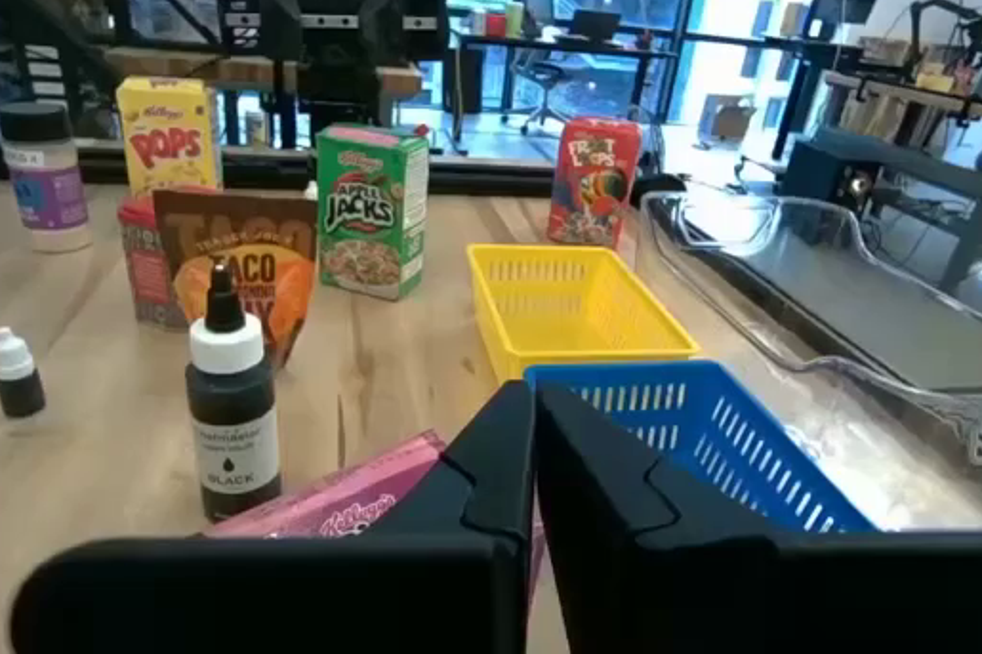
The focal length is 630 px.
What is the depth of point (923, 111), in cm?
317.1
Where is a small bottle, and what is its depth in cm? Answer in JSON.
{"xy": [229, 374], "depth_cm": 24.1}
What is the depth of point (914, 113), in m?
3.21
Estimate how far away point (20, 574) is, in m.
0.24
